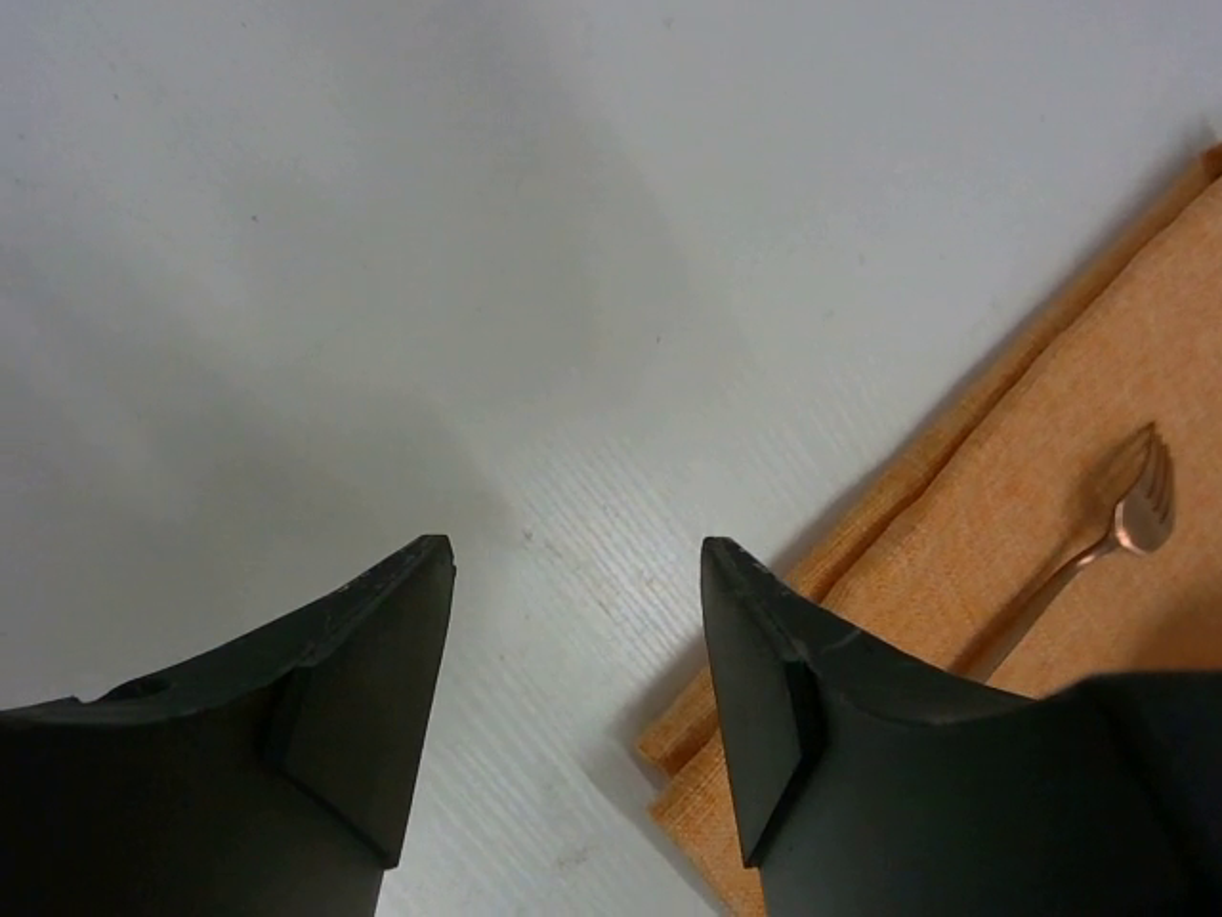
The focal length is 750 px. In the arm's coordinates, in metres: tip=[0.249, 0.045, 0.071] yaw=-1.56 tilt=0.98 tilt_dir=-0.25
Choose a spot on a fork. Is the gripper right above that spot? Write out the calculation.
Fork: at (1142, 516)
Spot straight below the gripper: (516, 536)
Offset right in the picture ~ 0.232 m
Offset up in the picture ~ 0.001 m
Picture right, in the arm's axes = (cos(yaw), sin(yaw)) = (cos(-1.56), sin(-1.56)) = (0.011, -1.000)
Picture up, in the arm's axes = (-sin(yaw), cos(yaw)) = (1.000, 0.011)
Move = offset right * picture right + offset up * picture up = 0.232 * (0.011, -1.000) + 0.001 * (1.000, 0.011) = (0.004, -0.232) m
Target = tip + move = (0.249, 0.045) + (0.004, -0.232) = (0.253, -0.187) m
Length of the move = sqrt(0.004**2 + (-0.232)**2) = 0.232 m
Lined up (within 0.02 m)? 0.232 >= 0.02, so no
